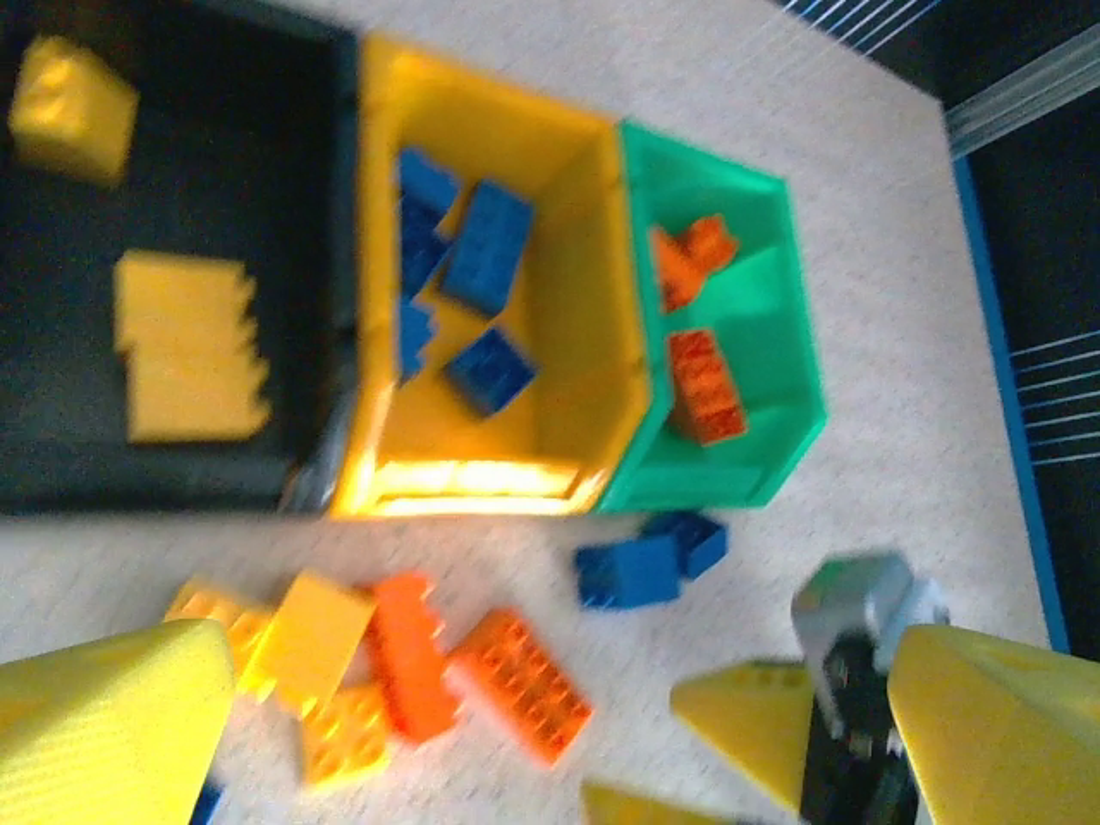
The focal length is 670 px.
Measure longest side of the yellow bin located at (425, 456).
18.1 centimetres

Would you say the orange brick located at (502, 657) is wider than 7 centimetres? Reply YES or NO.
NO

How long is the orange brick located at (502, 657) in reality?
6.7 centimetres

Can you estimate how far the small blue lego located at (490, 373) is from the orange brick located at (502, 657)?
12.5 centimetres

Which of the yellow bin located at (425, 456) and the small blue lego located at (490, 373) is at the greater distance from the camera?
the small blue lego

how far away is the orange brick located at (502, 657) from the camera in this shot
28.4 centimetres

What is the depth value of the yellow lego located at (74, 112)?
23.6 centimetres

